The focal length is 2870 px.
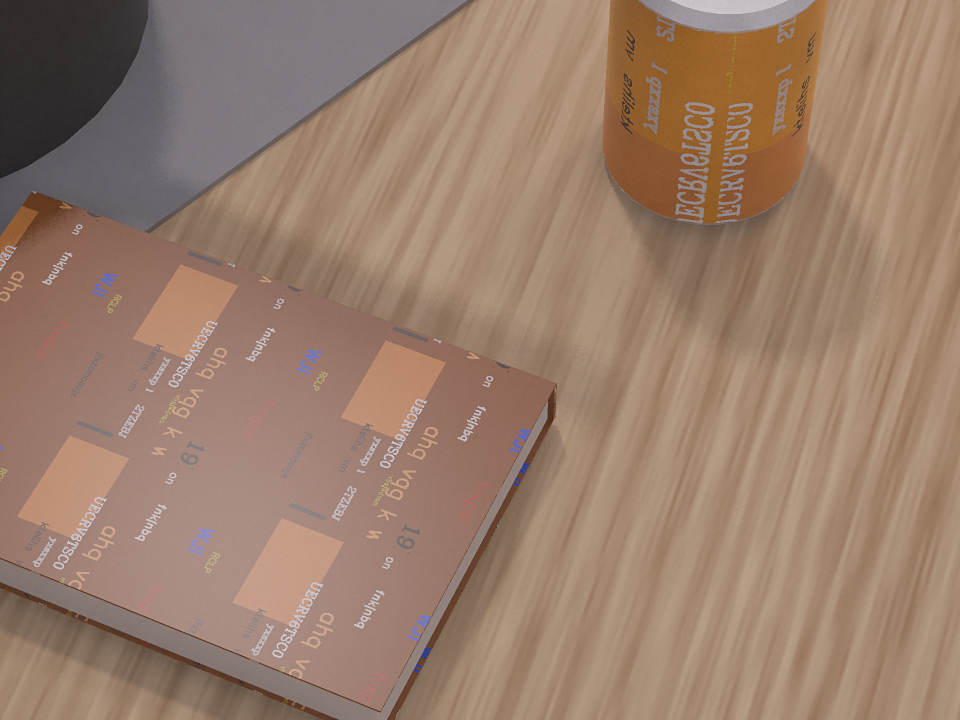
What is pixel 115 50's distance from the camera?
1047 mm

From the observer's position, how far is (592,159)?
3.436 feet

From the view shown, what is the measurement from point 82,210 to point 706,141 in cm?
21.9

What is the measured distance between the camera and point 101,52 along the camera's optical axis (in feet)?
3.402

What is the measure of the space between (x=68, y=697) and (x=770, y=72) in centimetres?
31.1

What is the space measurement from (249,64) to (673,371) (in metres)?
0.206

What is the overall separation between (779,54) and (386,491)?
19.7 cm

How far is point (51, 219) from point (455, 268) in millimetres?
143

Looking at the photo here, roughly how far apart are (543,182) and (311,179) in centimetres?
8.4

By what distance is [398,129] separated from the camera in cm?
105.5

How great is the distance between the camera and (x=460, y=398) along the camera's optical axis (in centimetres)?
95.6

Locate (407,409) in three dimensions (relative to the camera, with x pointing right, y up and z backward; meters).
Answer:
(-0.024, -0.016, -0.953)

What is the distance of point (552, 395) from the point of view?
0.964 metres

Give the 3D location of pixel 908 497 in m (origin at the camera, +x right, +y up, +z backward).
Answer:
(0.144, -0.046, -0.962)

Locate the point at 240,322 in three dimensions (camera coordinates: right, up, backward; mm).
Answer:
(-81, 13, -974)

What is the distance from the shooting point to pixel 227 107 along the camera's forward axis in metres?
1.058

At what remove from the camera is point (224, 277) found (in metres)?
0.985

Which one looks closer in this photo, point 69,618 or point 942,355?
point 69,618

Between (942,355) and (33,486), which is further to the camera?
(942,355)

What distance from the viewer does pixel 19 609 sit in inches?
36.81
